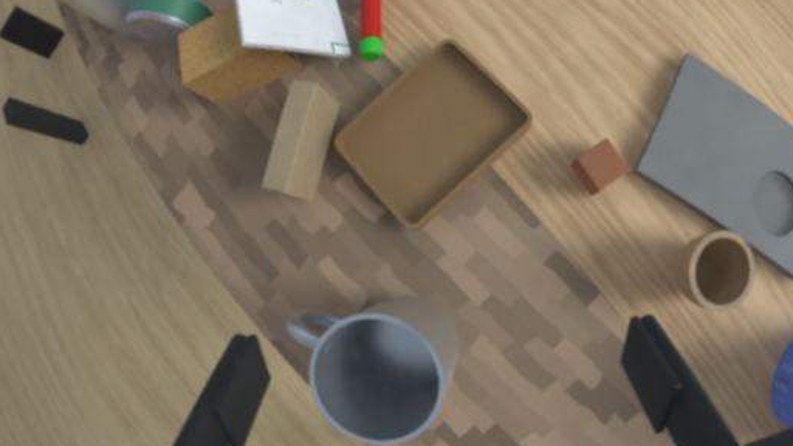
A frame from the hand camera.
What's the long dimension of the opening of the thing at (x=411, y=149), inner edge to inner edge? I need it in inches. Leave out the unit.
4.6

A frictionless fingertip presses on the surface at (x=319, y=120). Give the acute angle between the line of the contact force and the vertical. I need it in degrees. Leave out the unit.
90

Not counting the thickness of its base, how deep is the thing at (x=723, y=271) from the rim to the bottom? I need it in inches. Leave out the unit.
1.8

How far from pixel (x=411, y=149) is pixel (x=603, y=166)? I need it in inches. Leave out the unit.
5.6

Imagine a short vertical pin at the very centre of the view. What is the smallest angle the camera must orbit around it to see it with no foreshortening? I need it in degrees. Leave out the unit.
77

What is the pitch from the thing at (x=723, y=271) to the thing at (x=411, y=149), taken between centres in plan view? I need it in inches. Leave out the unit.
9.0

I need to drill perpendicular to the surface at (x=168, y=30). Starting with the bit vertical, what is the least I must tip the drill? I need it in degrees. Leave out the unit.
90

